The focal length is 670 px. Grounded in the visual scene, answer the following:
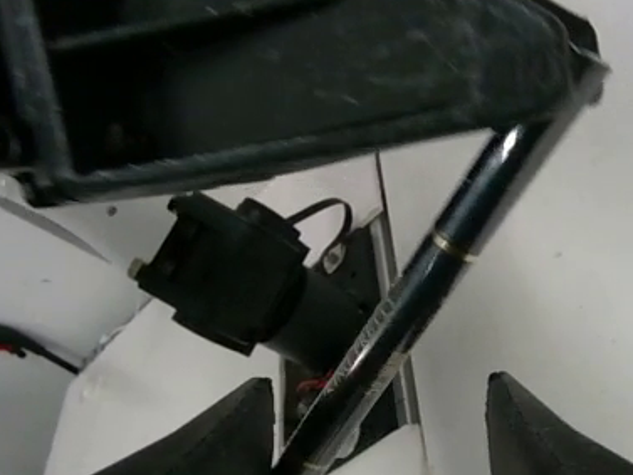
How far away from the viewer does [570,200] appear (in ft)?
1.241

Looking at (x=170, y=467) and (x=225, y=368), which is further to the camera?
(x=225, y=368)

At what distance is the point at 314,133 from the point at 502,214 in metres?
0.033

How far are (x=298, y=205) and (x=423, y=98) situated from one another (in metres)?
0.576

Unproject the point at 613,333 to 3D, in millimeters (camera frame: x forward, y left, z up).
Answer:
(305, -144, -46)

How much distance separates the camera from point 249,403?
0.122 metres

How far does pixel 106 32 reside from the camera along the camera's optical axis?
0.113 meters

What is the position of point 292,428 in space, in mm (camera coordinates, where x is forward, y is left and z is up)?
(485, 17, -141)

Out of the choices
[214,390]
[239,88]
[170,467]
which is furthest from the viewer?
[214,390]

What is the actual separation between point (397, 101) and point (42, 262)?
0.872 meters

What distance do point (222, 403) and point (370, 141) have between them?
0.057 metres

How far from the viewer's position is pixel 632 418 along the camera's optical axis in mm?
273

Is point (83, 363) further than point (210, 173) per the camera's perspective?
Yes

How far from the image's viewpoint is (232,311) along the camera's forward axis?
395 mm

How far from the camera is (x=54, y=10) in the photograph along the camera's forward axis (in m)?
0.115

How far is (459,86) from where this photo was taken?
9.5 cm

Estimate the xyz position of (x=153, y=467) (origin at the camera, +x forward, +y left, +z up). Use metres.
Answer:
(0.093, 0.023, -0.032)

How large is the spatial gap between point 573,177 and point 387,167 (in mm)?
210

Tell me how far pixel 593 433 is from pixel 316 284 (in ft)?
0.690

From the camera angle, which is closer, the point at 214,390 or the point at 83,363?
the point at 214,390

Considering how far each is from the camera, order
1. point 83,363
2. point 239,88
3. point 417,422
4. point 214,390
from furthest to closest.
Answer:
point 83,363 → point 214,390 → point 417,422 → point 239,88

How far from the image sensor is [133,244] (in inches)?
16.29

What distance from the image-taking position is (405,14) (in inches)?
3.84
